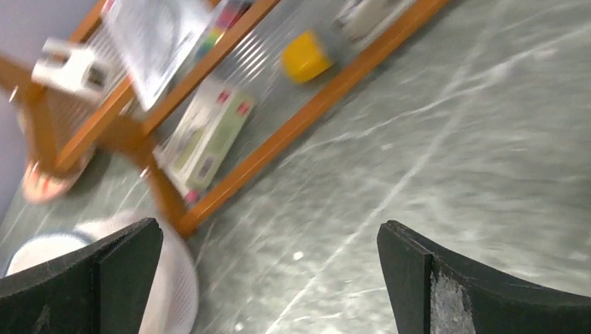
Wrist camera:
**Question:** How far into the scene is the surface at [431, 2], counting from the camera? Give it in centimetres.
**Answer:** 33.8 cm or so.

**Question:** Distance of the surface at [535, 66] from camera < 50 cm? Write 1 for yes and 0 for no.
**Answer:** 1

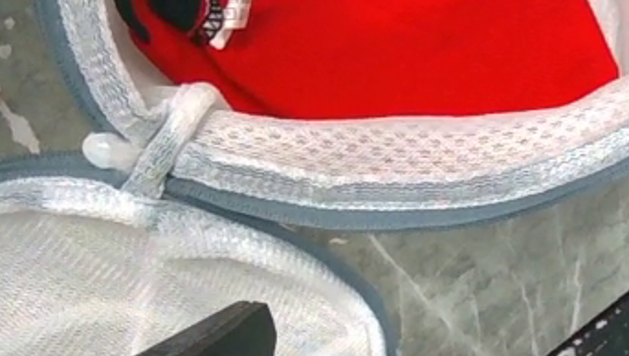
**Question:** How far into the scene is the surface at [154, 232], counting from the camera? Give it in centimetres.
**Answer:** 19.3 cm or so.

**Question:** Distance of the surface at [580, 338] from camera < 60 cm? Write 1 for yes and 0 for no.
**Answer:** 1

